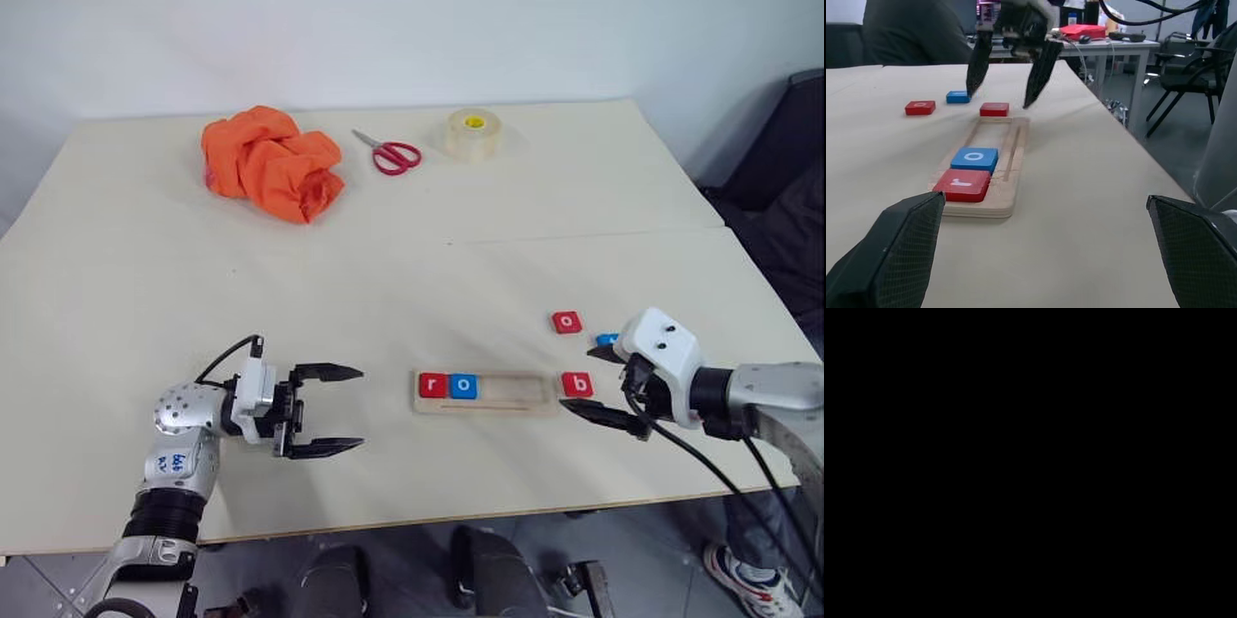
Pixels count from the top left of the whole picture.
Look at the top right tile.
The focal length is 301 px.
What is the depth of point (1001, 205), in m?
0.18
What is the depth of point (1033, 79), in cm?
31.8
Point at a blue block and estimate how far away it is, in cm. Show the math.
Pixel: (958, 97)
Opposite edges: (946, 97), (968, 97)
Span in the image = 968 - 946 = 22 px
Physical span: about 2.9 cm
Depth = focal length * physical span / span in the image = 301 * 2.9 / 22 = 39.7 cm
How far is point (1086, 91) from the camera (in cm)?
43.9
